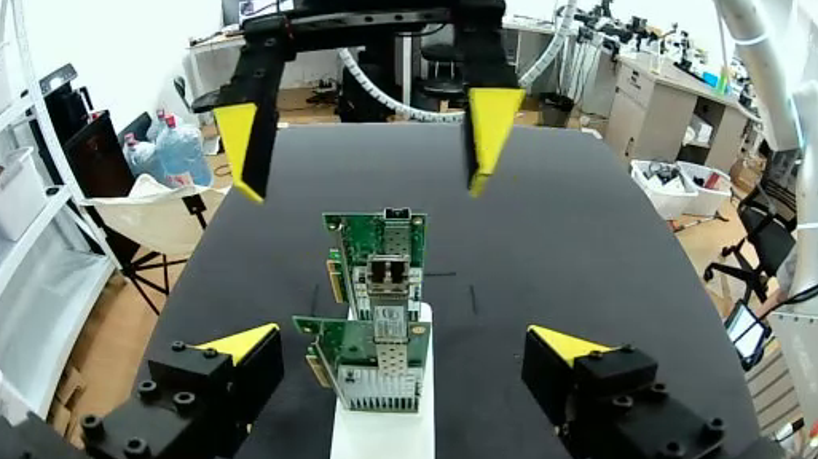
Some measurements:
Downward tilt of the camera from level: 43°
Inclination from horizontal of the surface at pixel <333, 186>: 0°
